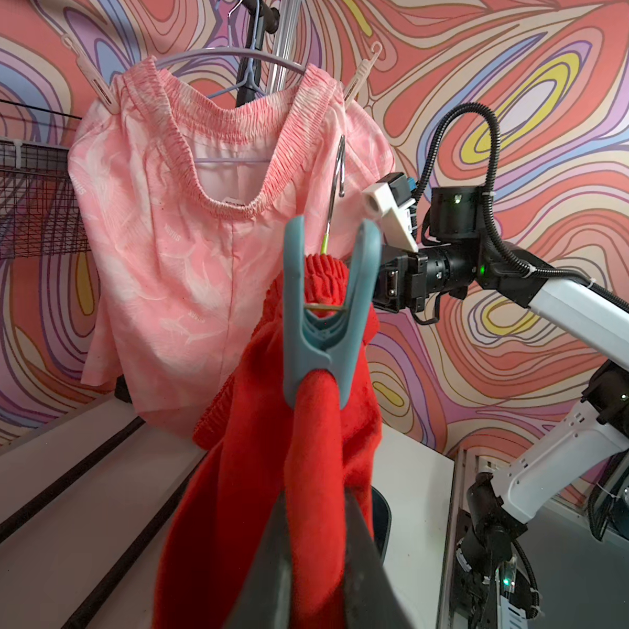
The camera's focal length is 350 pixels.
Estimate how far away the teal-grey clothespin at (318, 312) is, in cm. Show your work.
Real size ≈ 2.1 cm
Opposite edges: (284, 310), (367, 316)
Size in the image = √((367 − 284)² + (316 − 310)²) = 83 px
Distance from the camera = focal length × real size ÷ size in the image = 350 × 2.1 ÷ 83 = 8.9 cm
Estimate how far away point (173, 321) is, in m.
0.465
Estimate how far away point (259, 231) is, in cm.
47.3
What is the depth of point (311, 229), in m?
0.427
